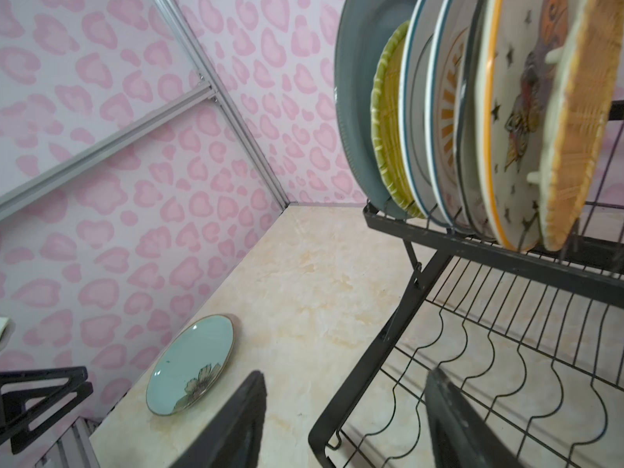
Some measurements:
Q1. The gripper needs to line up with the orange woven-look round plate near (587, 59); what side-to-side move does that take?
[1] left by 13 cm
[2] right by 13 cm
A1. 2

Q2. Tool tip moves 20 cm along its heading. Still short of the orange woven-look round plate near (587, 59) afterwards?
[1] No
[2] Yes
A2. 1

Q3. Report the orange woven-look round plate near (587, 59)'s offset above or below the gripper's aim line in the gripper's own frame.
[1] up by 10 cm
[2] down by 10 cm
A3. 1

